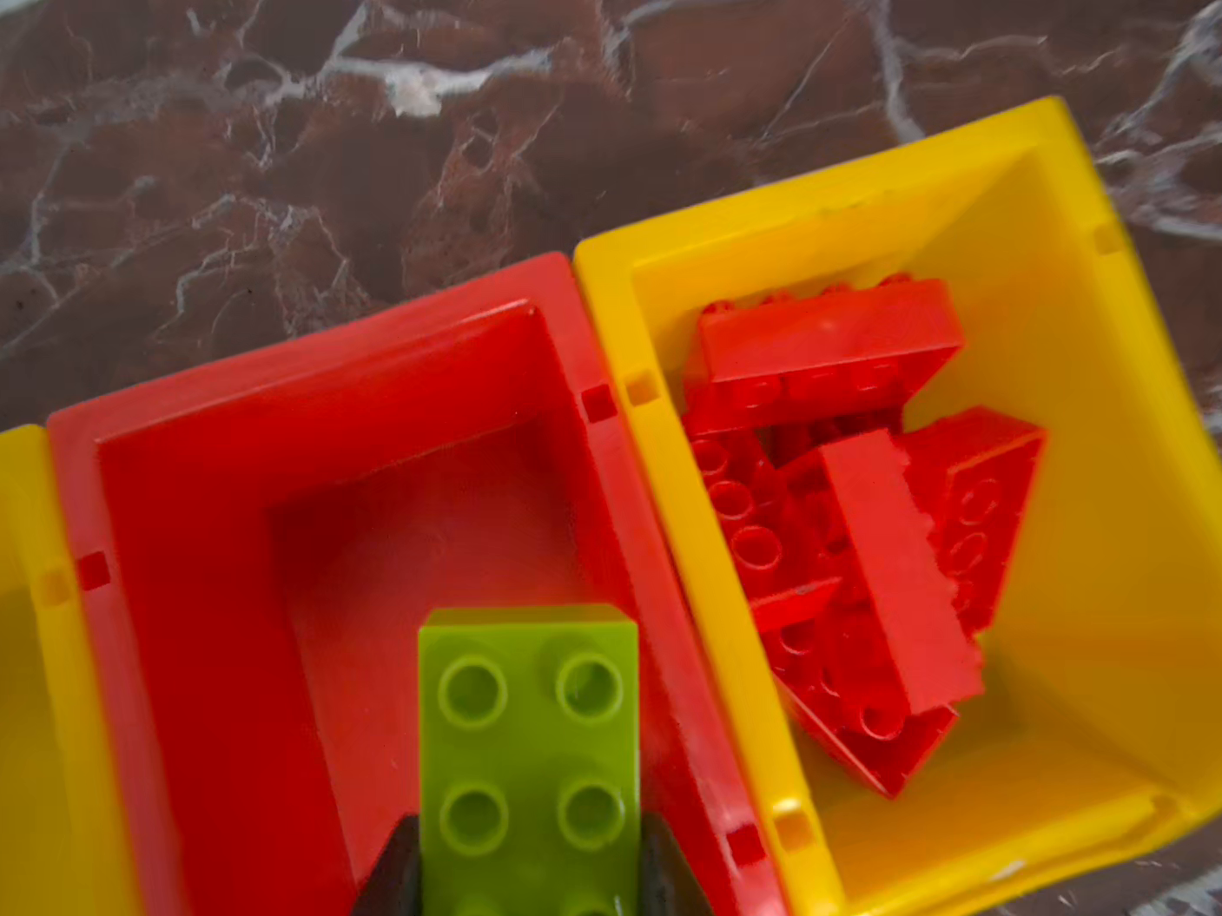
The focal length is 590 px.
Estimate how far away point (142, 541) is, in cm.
13.2
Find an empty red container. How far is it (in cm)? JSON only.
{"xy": [208, 504], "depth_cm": 16.4}
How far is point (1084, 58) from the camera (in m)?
0.225
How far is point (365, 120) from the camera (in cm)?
22.2
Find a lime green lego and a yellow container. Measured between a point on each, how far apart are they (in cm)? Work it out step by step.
Lime green lego: pixel (529, 793), depth ≈ 8.1 cm
Yellow container: pixel (1147, 541), depth ≈ 13.6 cm
Gap across the image ≈ 14.7 cm
Depth gap = 13.6 - 8.1 = 5.5 cm
Straight-line distance = sqrt(gap across the image^2 + depth gap^2) = sqrt(14.7^2 + 5.5^2) = 15.7 cm
